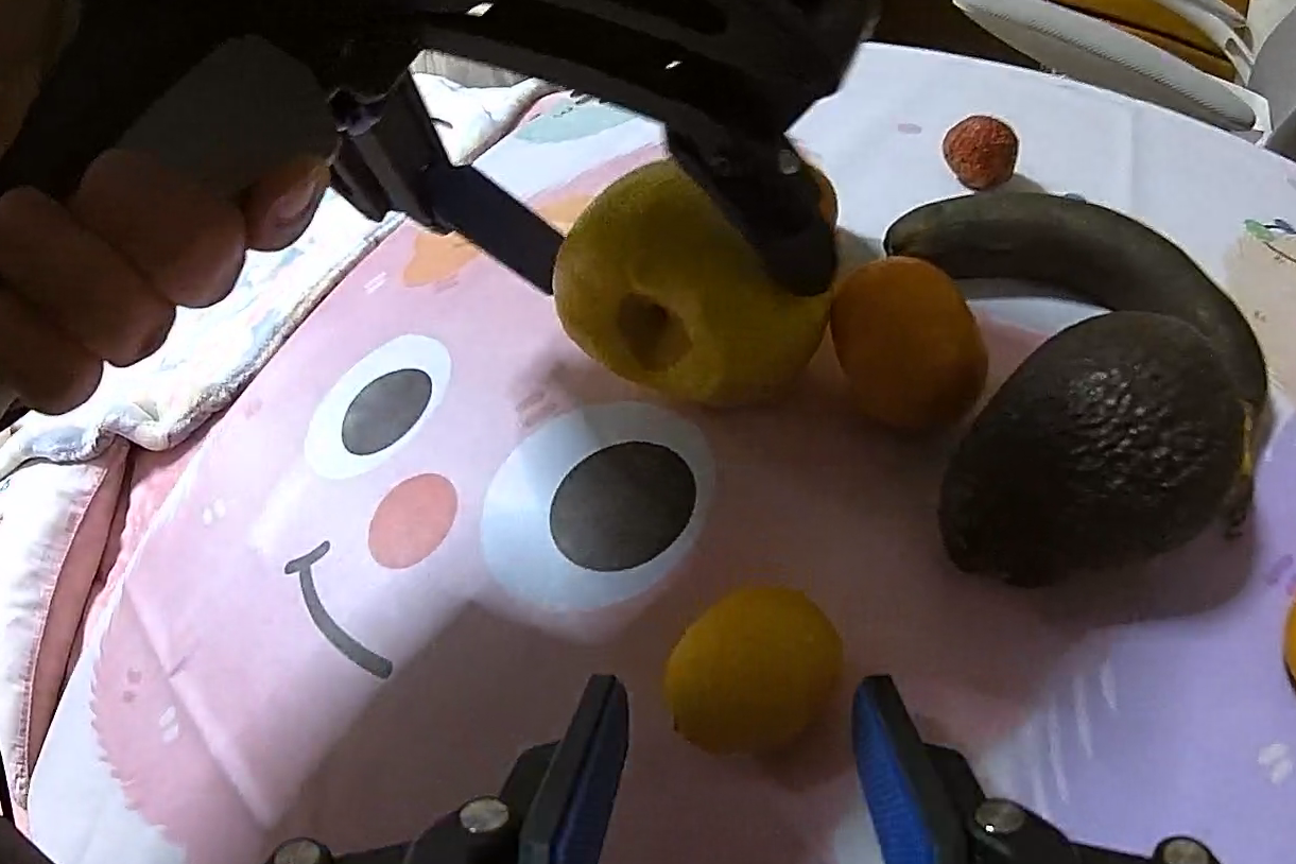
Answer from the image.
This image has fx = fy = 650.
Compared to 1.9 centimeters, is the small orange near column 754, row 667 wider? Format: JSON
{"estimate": true}
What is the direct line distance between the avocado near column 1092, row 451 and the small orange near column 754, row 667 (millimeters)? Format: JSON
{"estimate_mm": 76}
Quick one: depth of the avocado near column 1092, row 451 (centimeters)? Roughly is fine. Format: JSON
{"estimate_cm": 11}
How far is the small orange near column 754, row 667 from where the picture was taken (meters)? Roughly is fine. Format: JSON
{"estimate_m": 0.12}
